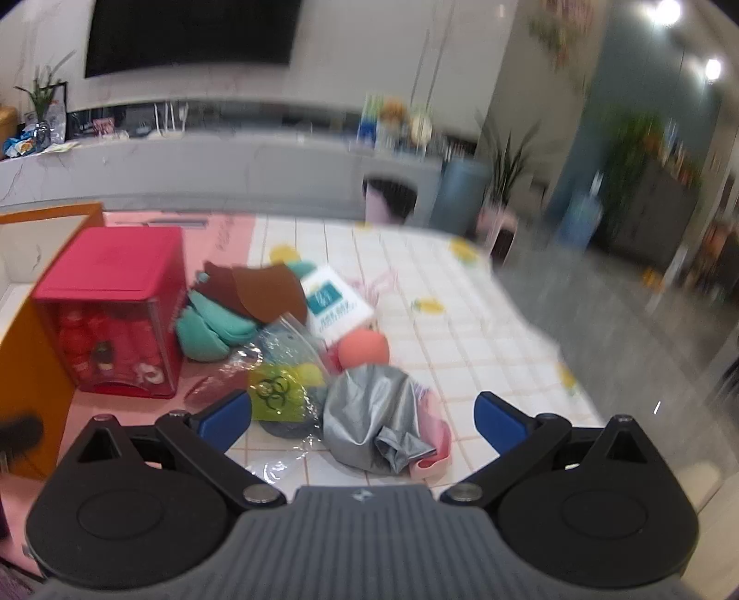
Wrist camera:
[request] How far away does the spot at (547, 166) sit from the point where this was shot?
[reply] About 202 cm.
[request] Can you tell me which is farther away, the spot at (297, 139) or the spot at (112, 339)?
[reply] The spot at (297, 139).
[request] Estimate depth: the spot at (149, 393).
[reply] About 27 cm.
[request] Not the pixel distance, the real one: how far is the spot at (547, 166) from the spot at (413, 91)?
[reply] About 110 cm.
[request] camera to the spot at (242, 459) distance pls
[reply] About 25 cm.
